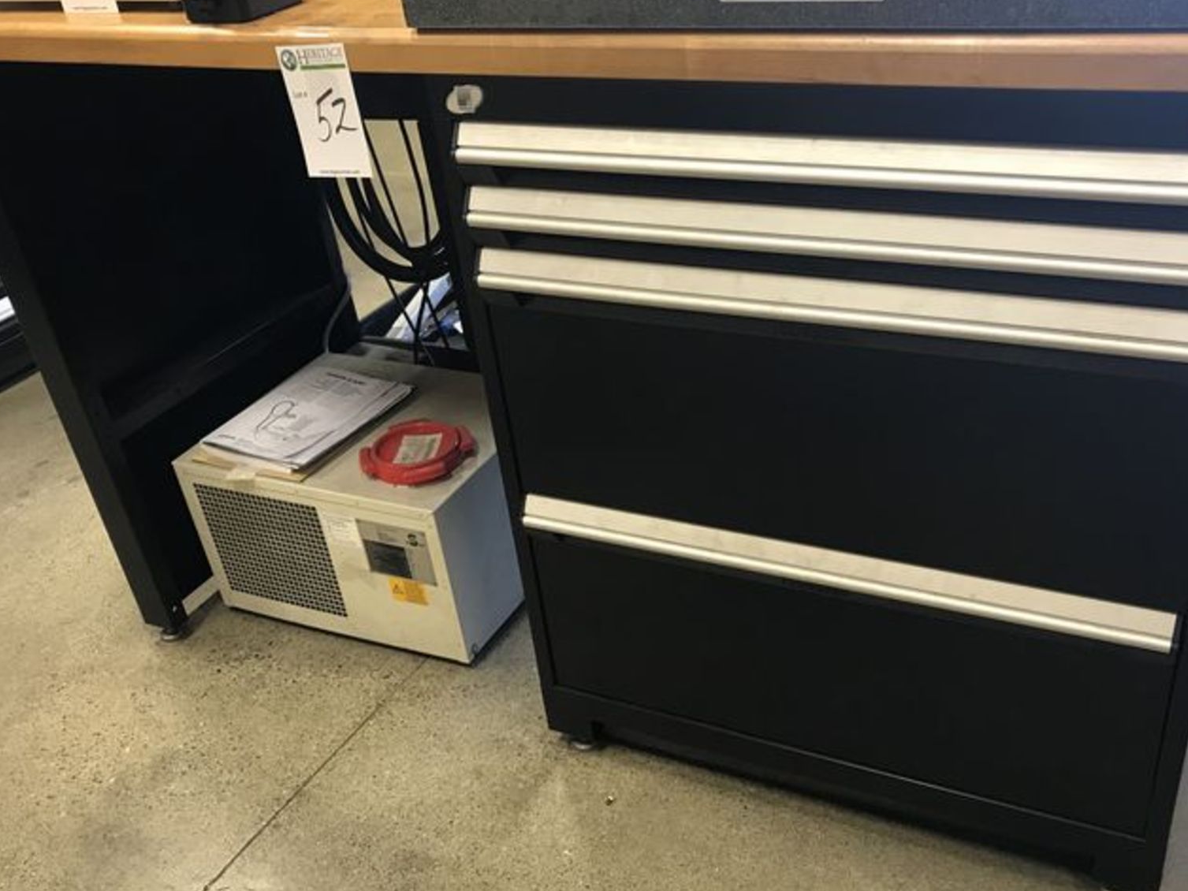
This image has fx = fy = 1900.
<question>In this picture, how far from the camera is the black drawer front near (890, 476)?</question>
<answer>That's 183 centimeters.</answer>
<question>Quick one: depth of the auction tag near (324, 109)?</question>
<answer>The auction tag near (324, 109) sits about 184 centimeters away.</answer>
<question>what depth is the black tool cabinet near (878, 424) at</question>
<answer>About 180 centimeters from the camera.</answer>
<question>How far into the scene is the spot at (962, 335), counting from the camera?</question>
<answer>170 centimeters from the camera.</answer>
<question>I want to know how far the spot at (56, 884) is from the camera.</question>
<answer>Somewhere near 219 centimeters.</answer>
<question>Report the depth value at the spot at (312, 792).</question>
<answer>Around 229 centimeters.</answer>
